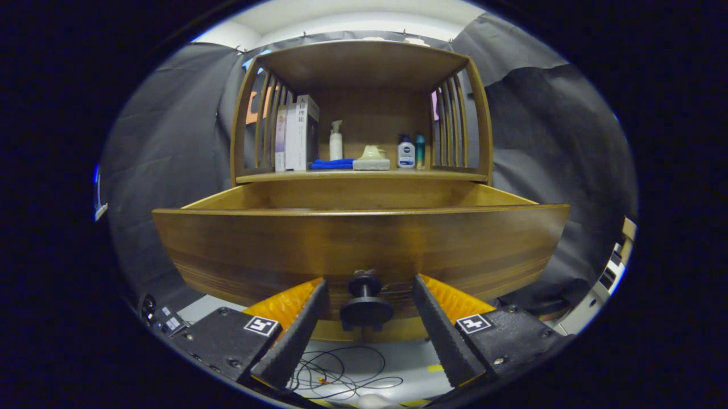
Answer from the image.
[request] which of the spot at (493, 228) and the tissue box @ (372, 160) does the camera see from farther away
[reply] the tissue box @ (372, 160)
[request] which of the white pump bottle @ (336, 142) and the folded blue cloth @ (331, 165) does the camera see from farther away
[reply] the white pump bottle
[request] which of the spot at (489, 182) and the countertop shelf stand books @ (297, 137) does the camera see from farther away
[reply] the countertop shelf stand books @ (297, 137)
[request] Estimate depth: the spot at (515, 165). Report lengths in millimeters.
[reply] 677 mm
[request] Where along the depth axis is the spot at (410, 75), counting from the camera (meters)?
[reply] 0.425 m
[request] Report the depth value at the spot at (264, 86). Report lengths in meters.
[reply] 0.332 m
